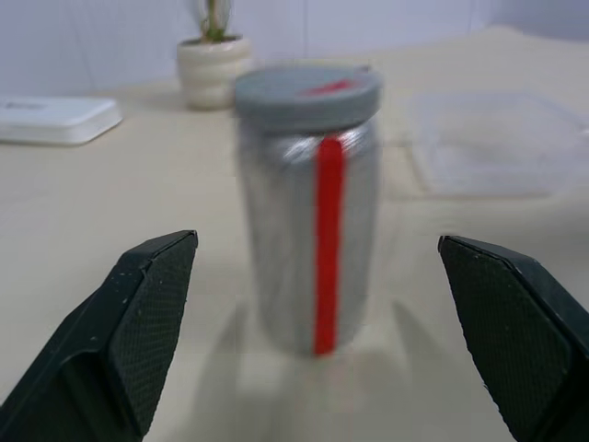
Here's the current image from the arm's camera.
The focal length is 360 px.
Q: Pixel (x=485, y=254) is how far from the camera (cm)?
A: approximately 8 centimetres
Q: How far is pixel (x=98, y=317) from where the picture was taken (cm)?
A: approximately 6 centimetres
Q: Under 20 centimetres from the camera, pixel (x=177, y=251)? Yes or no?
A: yes
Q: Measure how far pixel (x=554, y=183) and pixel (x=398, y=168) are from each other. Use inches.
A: approximately 4 inches
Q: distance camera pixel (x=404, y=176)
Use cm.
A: approximately 26 centimetres
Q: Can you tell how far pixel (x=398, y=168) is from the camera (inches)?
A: approximately 11 inches
